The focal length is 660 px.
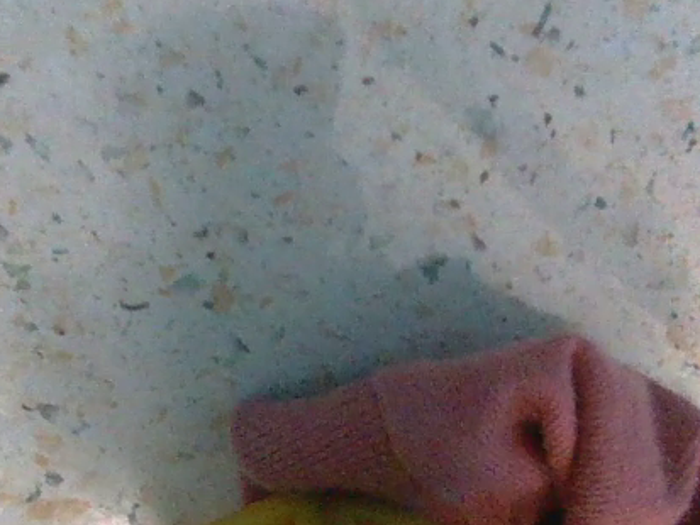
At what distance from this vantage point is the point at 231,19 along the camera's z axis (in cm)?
7.7

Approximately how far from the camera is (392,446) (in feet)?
0.257

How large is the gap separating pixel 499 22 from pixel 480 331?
0.040m

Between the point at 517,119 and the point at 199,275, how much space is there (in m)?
0.045

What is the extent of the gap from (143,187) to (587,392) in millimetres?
60

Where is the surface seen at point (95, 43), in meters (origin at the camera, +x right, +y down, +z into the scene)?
(-0.029, -0.025, 0.074)

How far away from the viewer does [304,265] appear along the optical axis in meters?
0.085

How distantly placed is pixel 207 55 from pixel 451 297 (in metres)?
0.044

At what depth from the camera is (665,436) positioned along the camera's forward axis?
0.092m

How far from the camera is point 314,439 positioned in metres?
0.080

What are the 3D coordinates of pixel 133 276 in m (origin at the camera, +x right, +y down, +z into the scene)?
(-0.027, 0.002, 0.081)

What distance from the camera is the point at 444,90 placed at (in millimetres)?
83

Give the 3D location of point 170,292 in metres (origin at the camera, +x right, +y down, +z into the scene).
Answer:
(-0.023, 0.004, 0.082)

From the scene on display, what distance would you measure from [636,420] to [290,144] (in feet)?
0.185

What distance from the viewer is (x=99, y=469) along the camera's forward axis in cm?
8.6

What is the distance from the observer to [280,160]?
0.081 meters

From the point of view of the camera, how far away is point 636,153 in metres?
0.090

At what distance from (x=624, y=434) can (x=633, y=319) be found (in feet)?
0.063
